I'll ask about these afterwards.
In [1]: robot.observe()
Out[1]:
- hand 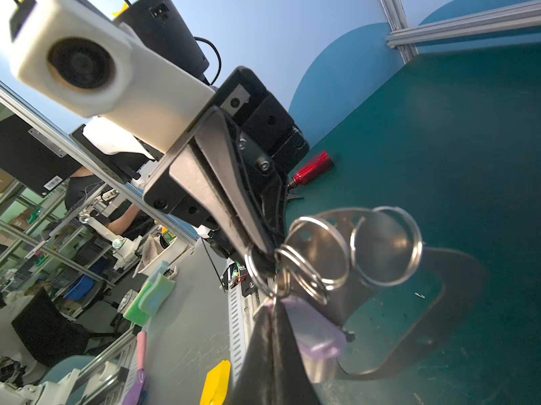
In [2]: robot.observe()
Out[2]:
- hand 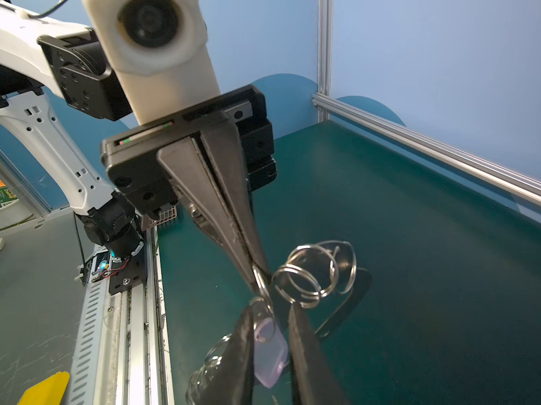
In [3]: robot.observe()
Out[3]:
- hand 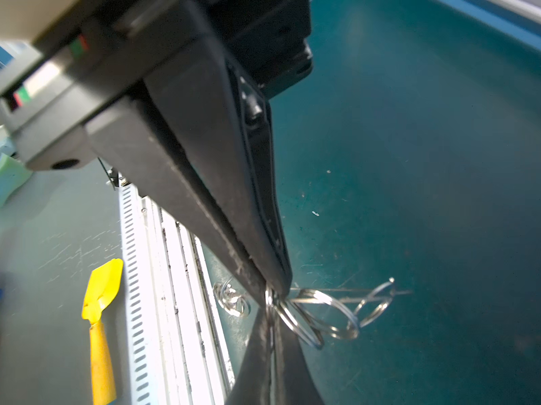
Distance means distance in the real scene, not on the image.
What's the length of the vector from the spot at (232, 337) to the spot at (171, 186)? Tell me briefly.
Around 13.0 in.
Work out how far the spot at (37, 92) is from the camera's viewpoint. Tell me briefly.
Close to 2.4 in.
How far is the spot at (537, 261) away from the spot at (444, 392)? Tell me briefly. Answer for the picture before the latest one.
Roughly 11.6 in.
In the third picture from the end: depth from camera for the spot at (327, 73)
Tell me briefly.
29.3 in from the camera.
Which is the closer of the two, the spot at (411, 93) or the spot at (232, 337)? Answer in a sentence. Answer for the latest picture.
I'd say the spot at (232, 337).
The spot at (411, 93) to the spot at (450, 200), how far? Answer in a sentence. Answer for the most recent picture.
It's about 8.5 in.
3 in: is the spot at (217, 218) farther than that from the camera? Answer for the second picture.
Yes
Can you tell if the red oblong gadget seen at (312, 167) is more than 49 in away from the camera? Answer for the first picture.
No
